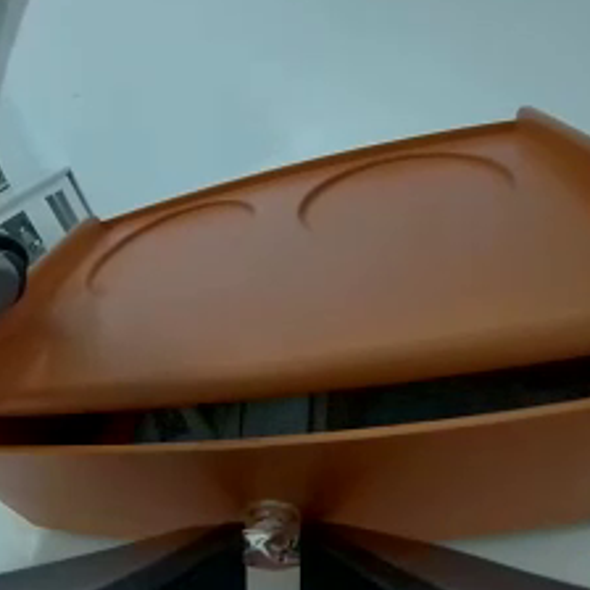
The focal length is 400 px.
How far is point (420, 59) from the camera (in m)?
0.331
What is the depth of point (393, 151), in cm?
18.0
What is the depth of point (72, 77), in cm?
101.4
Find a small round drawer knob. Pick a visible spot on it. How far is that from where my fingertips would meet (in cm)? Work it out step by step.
Where the fingertips would meet: pixel (259, 521), depth ≈ 10.7 cm
Small round drawer knob: pixel (269, 530), depth ≈ 10.4 cm
Forward = object depth - fingertip depth = 10.4 - 10.7 = -0.3 cm
Right of the fingertips ≈ 0.3 cm
Down from the fingertips ≈ 0.2 cm
Total distance = sqrt(forward^2 + right^2 + down^2) = sqrt((-0.3)^2 + 0.3^2 + 0.2^2) = 0.5 cm
